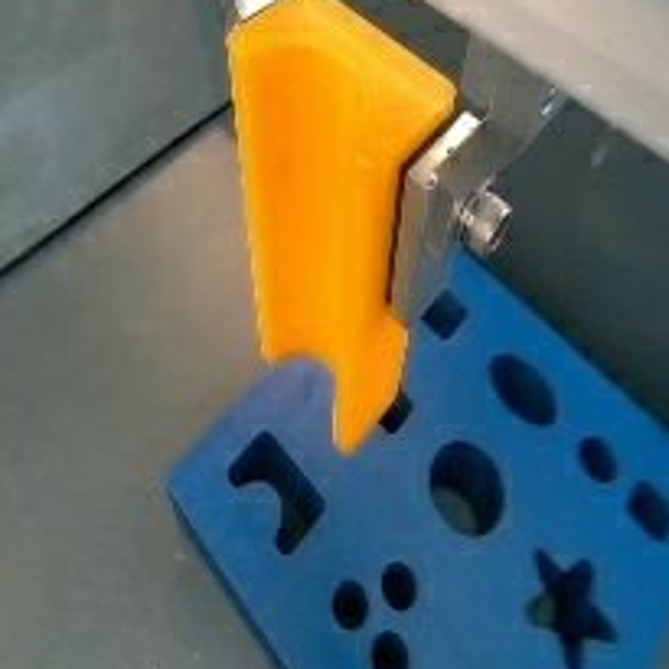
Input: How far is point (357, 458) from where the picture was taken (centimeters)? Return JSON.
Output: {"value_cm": 29.4}
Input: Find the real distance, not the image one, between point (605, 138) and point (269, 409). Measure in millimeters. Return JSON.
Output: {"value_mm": 245}
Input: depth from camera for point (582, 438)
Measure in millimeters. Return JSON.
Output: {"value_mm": 311}
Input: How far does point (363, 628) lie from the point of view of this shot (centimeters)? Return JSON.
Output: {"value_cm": 25.4}
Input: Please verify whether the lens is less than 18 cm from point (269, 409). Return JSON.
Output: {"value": false}
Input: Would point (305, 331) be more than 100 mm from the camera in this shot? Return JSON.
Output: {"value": true}
